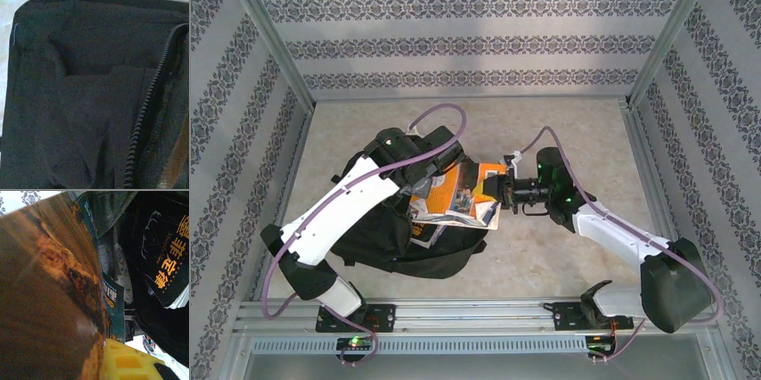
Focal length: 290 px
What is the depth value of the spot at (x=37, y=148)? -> 309 mm
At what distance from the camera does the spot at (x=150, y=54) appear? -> 272 mm
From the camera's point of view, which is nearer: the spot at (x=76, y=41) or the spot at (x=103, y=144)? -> the spot at (x=103, y=144)
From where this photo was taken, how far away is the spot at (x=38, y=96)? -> 319 mm
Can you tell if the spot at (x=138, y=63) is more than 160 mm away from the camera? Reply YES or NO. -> YES
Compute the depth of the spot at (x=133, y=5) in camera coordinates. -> 292 mm
